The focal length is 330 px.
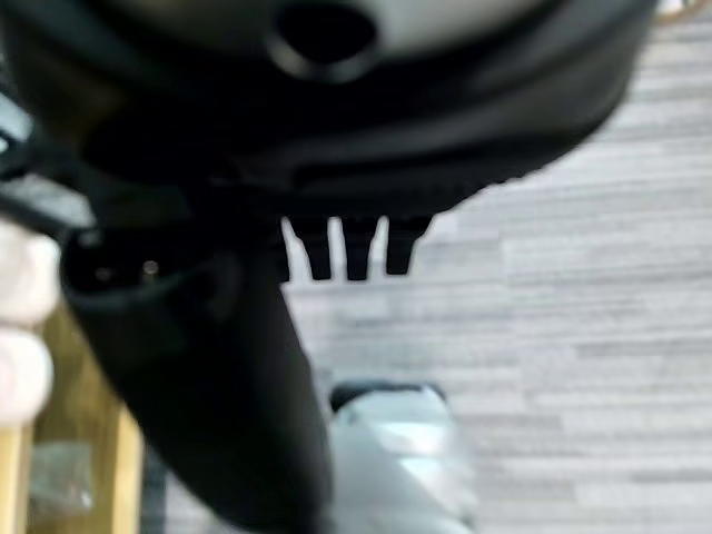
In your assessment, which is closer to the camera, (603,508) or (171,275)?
(171,275)

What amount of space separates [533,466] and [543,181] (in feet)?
1.586

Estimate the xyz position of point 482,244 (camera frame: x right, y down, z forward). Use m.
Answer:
(0.232, -0.061, 0.606)

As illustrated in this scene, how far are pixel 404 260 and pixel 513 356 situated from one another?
499 millimetres

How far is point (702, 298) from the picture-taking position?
52.8cm

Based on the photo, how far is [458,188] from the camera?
6.5cm

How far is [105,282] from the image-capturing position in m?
0.064

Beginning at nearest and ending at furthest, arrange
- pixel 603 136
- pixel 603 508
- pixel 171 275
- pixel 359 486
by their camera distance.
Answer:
pixel 171 275 → pixel 359 486 → pixel 603 508 → pixel 603 136

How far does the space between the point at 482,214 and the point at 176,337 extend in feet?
2.068

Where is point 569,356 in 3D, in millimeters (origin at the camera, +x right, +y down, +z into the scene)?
(349, 128, 544)

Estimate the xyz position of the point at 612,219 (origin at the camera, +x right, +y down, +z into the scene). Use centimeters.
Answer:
(44.8, -10.1, 57.9)

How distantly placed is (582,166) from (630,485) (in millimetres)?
526

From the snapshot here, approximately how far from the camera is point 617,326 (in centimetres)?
54.2

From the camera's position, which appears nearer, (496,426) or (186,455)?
(186,455)

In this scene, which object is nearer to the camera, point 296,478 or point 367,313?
point 296,478

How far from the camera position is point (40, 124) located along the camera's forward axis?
0.050 meters

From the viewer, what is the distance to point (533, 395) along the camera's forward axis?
540mm

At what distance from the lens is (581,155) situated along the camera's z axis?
612 millimetres

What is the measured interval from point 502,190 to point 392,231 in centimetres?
58.2

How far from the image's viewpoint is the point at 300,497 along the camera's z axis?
0.100 metres

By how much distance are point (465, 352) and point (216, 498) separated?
21.06 inches

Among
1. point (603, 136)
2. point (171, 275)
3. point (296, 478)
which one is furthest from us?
point (603, 136)

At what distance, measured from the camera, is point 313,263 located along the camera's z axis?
138 mm
